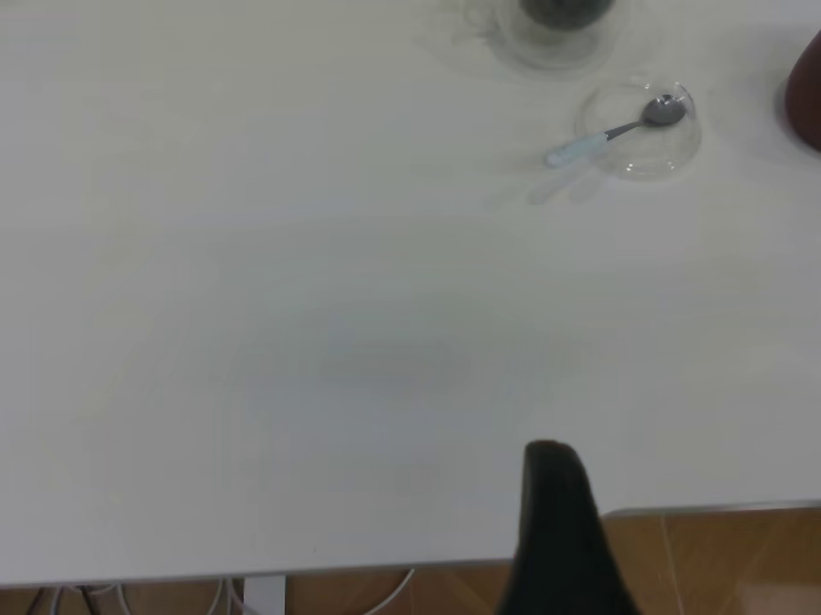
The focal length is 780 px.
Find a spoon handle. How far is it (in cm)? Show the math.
Pixel: (559, 156)
Edges: (545, 162), (642, 124)
Size in pixels = sqrt((642 - 545)^2 + (162 - 124)^2) = 104 px
Real size: about 7.9 cm
Distance from the camera = focal length * real size / size in pixels = 780 * 7.9 / 104 = 59.2 cm
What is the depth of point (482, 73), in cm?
59.8
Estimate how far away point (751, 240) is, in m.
0.538
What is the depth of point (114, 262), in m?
0.525
